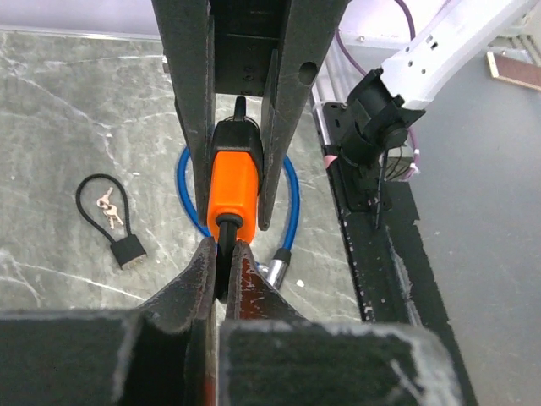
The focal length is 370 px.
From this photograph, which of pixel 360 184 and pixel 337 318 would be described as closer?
pixel 337 318

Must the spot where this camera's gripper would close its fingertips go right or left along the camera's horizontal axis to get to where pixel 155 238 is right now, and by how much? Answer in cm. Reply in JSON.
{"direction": "left", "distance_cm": 13.0}

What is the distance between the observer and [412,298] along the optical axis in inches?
19.71

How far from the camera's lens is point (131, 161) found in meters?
0.496

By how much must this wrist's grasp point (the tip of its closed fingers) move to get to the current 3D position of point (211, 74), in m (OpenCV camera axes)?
(-0.007, -0.072, 0.001)

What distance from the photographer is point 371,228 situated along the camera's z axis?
536 millimetres

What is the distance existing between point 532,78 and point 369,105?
1.802 ft

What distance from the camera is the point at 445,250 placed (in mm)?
550

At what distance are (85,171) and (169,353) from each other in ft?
1.620

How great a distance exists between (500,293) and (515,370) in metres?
0.101

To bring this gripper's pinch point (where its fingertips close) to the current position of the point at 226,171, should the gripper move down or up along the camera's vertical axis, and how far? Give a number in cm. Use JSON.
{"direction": "up", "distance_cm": 3.1}

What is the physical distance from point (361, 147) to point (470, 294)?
0.256 m

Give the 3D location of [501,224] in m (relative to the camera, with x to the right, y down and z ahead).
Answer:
(0.365, 0.034, 0.601)

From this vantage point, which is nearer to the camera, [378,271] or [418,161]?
[378,271]

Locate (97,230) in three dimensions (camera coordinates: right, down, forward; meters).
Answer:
(-0.216, 0.034, 0.441)

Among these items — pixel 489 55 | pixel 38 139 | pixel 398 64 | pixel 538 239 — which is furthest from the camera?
pixel 489 55

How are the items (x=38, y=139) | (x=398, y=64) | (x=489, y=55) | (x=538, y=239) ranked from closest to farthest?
1. (x=398, y=64)
2. (x=38, y=139)
3. (x=538, y=239)
4. (x=489, y=55)

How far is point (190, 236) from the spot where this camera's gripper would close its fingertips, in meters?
0.332

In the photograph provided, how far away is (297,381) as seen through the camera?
0.031 metres

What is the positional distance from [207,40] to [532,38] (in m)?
1.033

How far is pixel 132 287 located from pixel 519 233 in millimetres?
587

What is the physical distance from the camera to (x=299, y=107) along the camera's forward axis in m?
0.159

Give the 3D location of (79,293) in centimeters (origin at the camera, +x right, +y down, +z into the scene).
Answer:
(-22.0, 10.5, 40.4)

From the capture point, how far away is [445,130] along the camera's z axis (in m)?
0.669

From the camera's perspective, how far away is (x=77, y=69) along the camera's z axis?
1.787 ft

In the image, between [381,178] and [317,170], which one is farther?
[317,170]

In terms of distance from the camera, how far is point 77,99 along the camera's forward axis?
0.520m
